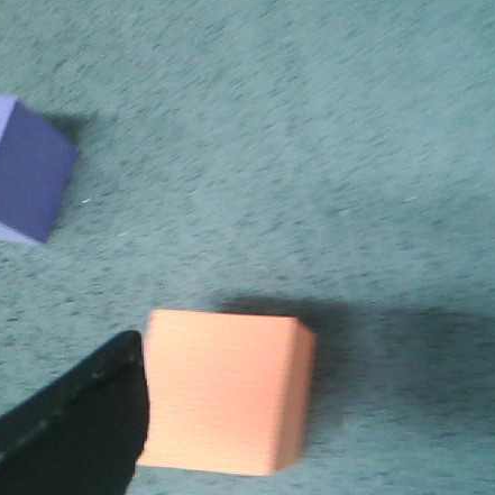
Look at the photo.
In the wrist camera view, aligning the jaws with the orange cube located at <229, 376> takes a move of 0.042 m to the left and 0.067 m down.
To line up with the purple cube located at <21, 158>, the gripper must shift left.
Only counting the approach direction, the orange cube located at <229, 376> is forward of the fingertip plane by 0.084 m.
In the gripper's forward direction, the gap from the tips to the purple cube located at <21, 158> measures 0.174 m.
